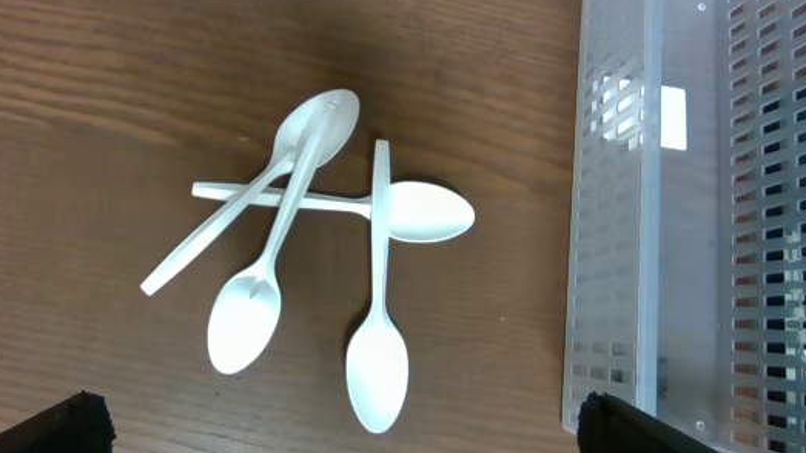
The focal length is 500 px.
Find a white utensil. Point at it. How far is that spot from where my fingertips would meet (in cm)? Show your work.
Where the fingertips would meet: pixel (333, 421), depth ≈ 9.5 cm
White utensil: pixel (299, 122), depth ≈ 30.2 cm
Forward = object depth - fingertip depth = 30.2 - 9.5 = 20.7 cm
Right of the fingertips ≈ -2.2 cm
Down from the fingertips ≈ -10.7 cm
Total distance = √(forward² + right² + down²) = √(20.7² + (-2.2)² + (-10.7)²) = 23.4 cm
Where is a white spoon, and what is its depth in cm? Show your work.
Pixel: (375, 353)
Opposite edges: (376, 144), (376, 432)
Apparent span = 432 - 144 = 288 px
True span ≈ 16.8 cm
Depth = focal length × true span / apparent span = 500 × 16.8 / 288 = 29.2 cm
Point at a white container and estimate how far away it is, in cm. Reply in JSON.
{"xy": [697, 325], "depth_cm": 31.7}
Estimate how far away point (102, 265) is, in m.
0.288
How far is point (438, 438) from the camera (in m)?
0.292
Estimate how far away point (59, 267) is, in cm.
28.6
